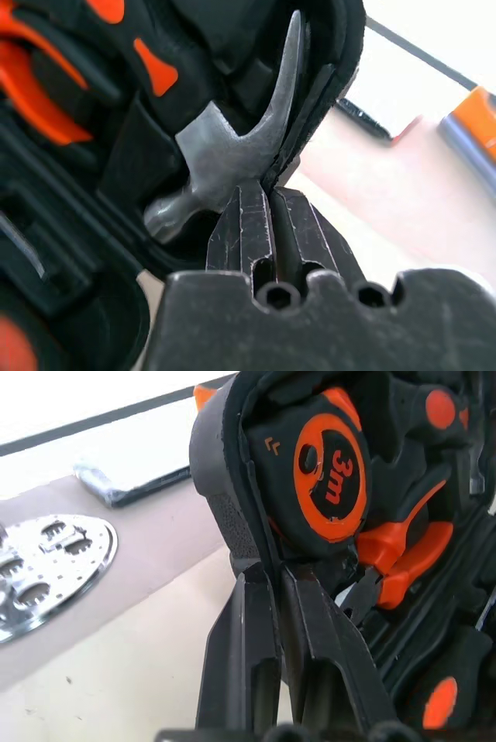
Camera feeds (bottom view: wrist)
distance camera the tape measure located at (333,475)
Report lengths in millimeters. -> The tape measure located at (333,475) sits about 108 mm away.
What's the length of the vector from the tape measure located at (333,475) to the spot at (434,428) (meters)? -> Just about 0.082 m.
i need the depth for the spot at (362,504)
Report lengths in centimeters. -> I'd estimate 12.1 cm.
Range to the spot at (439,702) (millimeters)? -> The camera is 137 mm from the spot at (439,702).
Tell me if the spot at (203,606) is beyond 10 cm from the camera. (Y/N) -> Y.
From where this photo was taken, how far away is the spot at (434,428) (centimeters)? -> I'd estimate 15.0 cm.
